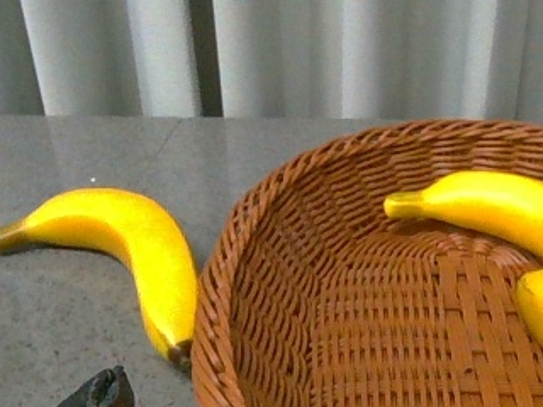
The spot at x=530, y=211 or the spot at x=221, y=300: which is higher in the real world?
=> The spot at x=221, y=300 is higher.
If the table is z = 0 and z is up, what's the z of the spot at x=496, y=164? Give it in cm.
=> Its height is 4.9 centimeters.
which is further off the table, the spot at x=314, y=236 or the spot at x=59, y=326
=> The spot at x=314, y=236 is higher.
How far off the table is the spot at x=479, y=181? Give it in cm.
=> It's 4.9 centimeters up.
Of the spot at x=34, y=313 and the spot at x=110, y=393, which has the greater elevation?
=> The spot at x=110, y=393 is higher.
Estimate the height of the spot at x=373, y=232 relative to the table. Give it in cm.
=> Its height is 1.7 centimeters.
